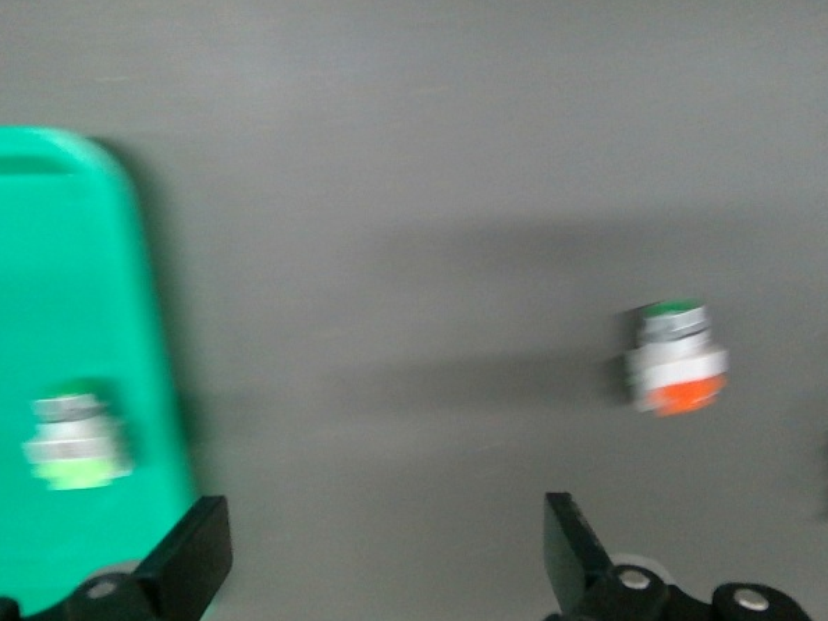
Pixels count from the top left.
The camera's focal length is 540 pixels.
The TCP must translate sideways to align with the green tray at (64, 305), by 206 mm left.
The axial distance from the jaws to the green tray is 164 mm.
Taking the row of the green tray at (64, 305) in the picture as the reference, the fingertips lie below it.
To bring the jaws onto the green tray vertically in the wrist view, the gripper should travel 60 mm up.
